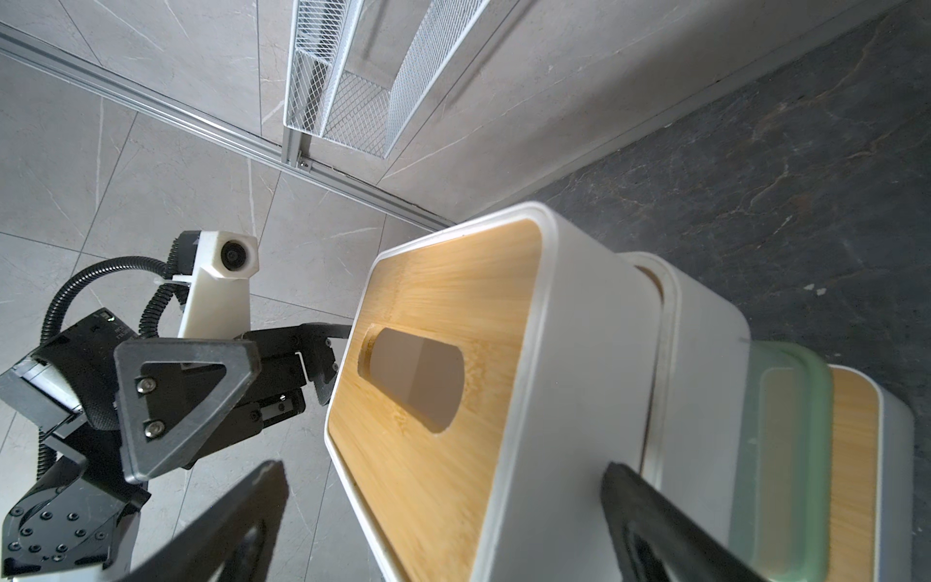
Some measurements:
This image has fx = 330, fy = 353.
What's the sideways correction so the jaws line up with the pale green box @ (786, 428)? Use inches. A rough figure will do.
Relative to the jaws, the side-to-side position of the pale green box @ (786, 428) is 7 in to the right.
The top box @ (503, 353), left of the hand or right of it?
With the gripper as reference, the top box @ (503, 353) sits to the right.
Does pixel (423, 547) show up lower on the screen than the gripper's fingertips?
Yes.
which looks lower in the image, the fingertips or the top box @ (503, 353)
In the image, the fingertips appear lower than the top box @ (503, 353).
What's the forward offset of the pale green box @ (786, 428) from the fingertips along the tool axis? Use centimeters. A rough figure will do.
In the pointing direction, the distance still to close between the jaws and the pale green box @ (786, 428) is 7 cm.
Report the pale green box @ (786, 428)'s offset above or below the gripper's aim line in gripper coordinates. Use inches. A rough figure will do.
The up/down move of the end effector in its own frame that lines it up with the pale green box @ (786, 428) is 2 in down.
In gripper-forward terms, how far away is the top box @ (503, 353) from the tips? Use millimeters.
The gripper's remaining advance to be level with the top box @ (503, 353) is 14 mm.
